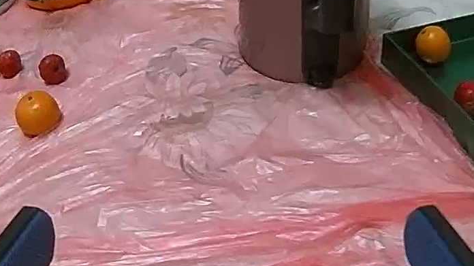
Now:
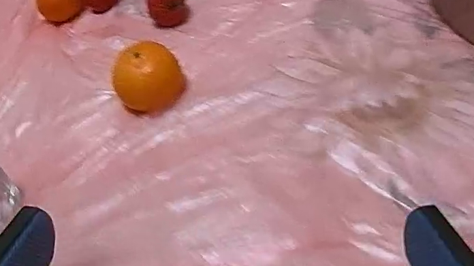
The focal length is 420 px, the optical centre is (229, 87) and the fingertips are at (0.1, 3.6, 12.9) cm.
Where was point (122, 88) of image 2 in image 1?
[21, 120]
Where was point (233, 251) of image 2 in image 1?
[80, 198]
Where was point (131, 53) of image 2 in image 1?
[26, 97]
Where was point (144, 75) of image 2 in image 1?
[34, 110]
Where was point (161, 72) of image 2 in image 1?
[45, 108]
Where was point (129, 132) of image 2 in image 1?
[26, 147]
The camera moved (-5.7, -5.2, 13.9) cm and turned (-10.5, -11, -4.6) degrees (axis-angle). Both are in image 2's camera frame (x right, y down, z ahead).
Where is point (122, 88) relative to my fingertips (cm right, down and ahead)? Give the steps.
In image 1: (21, 120)
Lens distortion: large, but it has little effect on this depth
Without the rotation = (21, 120) rotated by (10.5, 11, 4.6) degrees = (114, 30)
Disparity in y = 30 - 88 = -58 px
Pixels from centre = 30 - 87 = -57 px
Depth = (focal length * move down - pixels from centre * move ahead) / disparity = (420 * (-5.2) - (-57) * 13.9) / (-58) = (-2184 - (-792.3)) / (-58) = -1391.7 / (-58) = 24.0 cm
Right of the camera = (x - centre x) * depth / focal length = (122 - 229) * 24.0 / 420 = -6.1 cm
Down from the camera = (y - centre y) * depth / focal length = (88 - 87) * 24.0 / 420 = 0.1 cm
Offset = (right, down, depth) - fingertips = (-6.1, 0.1, 24.0) - (0.1, 3.6, 12.9) = (-6.2, -3.5, 11.1) cm
Between the fingers? no
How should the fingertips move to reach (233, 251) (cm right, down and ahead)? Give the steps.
In image 1: (80, 198)
Lens distortion: large, but it has little effect on this depth
Without the rotation = (80, 198) rotated by (10.5, 11, 4.6) degrees = (164, 107)
Disparity in y = 107 - 251 = -144 px
Pixels from centre = 107 - 87 = 20 px
Depth = (focal length * move down - pixels from centre * move ahead) / disparity = (420 * (-5.2) - 20 * 13.9) / (-144) = (-2184 - 278) / (-144) = -2462 / (-144) = 17.1 cm
Right of the camera ≈ 0.2 cm
Down from the camera ≈ 7.0 cm
Offset = (right, down, depth) - fingertips = (0.2, 7.0, 17.1) - (0.1, 3.6, 12.9) = (0.1, 3.4, 4.2) cm
Between the fingers? no
